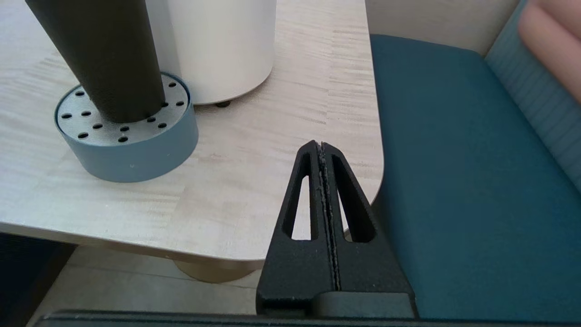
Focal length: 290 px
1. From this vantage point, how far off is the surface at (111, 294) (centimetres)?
About 94 centimetres
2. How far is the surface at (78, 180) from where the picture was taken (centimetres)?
About 27 centimetres
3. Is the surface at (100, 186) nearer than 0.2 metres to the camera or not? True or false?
False
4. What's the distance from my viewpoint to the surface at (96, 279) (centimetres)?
About 97 centimetres
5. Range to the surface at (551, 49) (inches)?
About 34 inches
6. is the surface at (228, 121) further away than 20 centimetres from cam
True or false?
True
